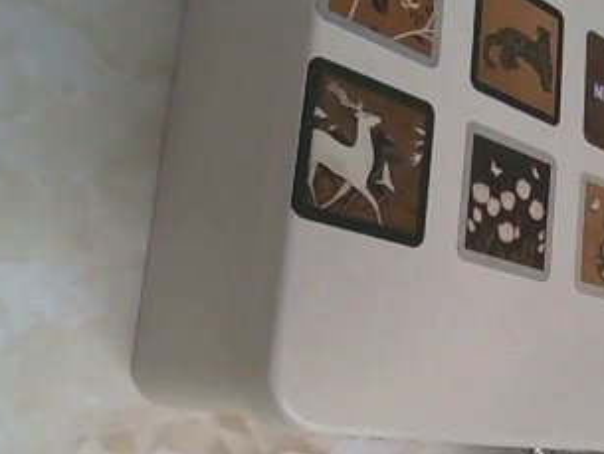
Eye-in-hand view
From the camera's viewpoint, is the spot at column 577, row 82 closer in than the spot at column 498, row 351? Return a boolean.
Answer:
False
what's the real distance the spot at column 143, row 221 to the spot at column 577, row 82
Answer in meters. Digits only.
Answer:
0.143
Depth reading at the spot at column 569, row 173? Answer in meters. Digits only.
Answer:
0.233
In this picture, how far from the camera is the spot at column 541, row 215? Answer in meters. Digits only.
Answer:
0.224
